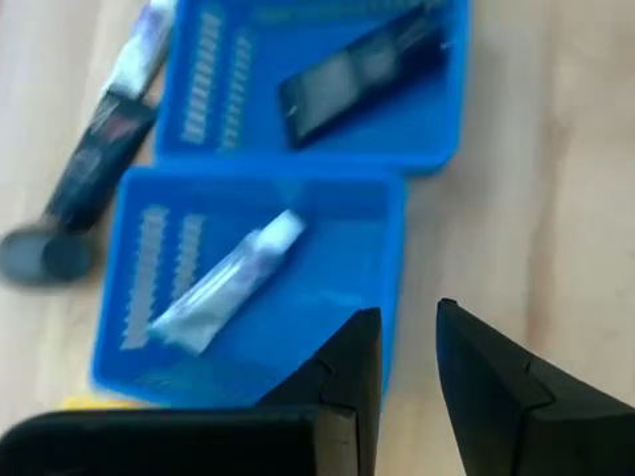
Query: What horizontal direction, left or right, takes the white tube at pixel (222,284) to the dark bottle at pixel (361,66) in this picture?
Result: Right.
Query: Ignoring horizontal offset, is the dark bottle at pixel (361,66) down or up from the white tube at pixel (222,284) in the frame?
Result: Up.
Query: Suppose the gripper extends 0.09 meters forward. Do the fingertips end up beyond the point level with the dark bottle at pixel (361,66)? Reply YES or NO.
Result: NO.
